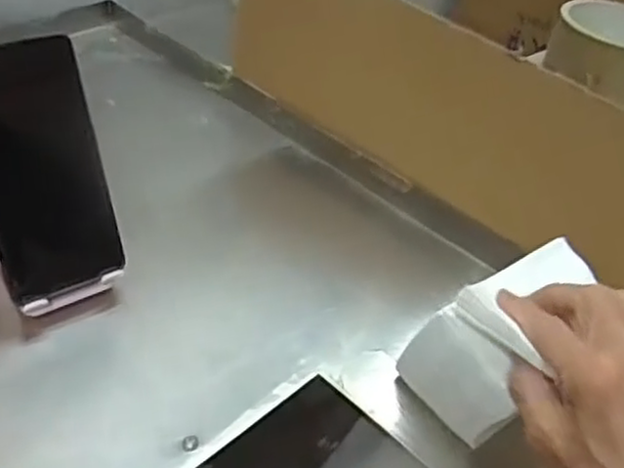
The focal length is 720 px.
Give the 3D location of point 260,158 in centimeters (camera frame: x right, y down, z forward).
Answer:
(-4.5, -6.5, 61.4)

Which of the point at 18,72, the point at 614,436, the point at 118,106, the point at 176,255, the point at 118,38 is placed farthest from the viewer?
the point at 118,38

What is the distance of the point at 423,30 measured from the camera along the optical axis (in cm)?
52.9

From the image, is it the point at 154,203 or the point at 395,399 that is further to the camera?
the point at 154,203

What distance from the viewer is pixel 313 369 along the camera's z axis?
1.533 feet

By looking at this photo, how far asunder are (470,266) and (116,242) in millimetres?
253

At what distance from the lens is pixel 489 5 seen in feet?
4.118

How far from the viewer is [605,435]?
0.329 metres

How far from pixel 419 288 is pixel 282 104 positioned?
0.230m

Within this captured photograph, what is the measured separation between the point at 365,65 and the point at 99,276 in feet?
0.875

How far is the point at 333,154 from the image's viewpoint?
0.623 metres

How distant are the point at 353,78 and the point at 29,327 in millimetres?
314

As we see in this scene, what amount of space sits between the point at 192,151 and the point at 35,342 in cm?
22.3

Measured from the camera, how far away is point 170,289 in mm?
501

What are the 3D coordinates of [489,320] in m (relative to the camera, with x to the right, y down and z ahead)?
(0.095, 0.046, 0.386)

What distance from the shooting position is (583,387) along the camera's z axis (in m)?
0.335

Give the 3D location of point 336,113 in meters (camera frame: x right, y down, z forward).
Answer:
(0.021, -0.105, 0.617)

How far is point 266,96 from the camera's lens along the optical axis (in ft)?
2.162

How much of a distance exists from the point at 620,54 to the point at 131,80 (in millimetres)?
459

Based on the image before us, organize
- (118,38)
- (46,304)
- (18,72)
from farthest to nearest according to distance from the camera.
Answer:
1. (118,38)
2. (46,304)
3. (18,72)

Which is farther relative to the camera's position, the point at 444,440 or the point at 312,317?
the point at 312,317

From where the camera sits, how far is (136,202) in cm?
54.0

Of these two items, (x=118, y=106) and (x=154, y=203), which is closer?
(x=154, y=203)
